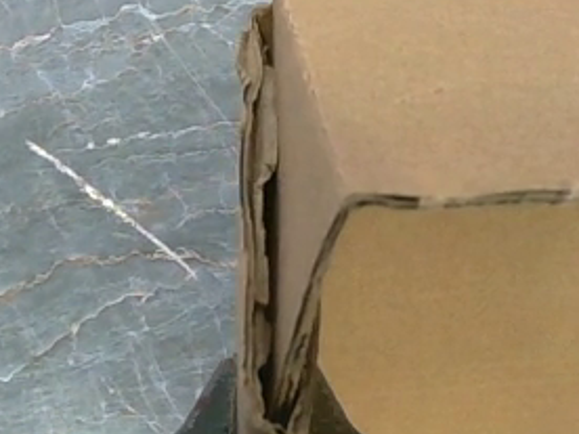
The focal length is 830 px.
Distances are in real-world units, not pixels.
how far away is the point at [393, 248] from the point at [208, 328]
0.101 m

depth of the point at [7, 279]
0.246 m

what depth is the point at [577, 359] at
0.175 m

